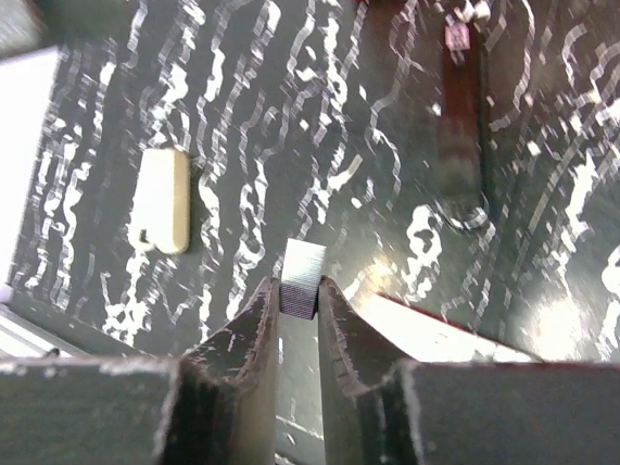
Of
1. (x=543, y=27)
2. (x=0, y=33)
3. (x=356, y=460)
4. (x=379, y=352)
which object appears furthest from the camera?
(x=543, y=27)

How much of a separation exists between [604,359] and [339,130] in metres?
0.255

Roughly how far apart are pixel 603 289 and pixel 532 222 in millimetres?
60

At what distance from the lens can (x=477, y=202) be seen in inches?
10.32

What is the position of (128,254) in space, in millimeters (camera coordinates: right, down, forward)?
(-203, 25, 472)

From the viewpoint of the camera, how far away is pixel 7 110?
558mm

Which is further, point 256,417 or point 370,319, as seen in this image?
point 370,319

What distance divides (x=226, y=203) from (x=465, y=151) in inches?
9.39

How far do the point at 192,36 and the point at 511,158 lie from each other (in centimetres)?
35.4

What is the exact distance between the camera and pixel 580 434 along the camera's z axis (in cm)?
3.1

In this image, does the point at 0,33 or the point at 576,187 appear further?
the point at 576,187

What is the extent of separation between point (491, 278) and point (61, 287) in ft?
1.607

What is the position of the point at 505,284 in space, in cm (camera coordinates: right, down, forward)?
(13.8, 3.6, 29.9)

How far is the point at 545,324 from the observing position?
28.5 centimetres

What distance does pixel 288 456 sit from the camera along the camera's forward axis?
0.362 metres

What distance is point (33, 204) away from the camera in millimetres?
565

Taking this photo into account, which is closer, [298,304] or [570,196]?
[298,304]

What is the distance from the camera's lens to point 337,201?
0.364 meters

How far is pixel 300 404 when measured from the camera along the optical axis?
0.360 meters

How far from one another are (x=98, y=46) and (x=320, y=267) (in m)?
0.547

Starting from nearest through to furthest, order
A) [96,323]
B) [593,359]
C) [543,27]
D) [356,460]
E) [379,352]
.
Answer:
[356,460] → [379,352] → [593,359] → [543,27] → [96,323]

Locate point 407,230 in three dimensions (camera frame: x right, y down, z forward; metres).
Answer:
(0.076, -0.001, 0.335)

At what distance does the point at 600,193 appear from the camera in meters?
0.279
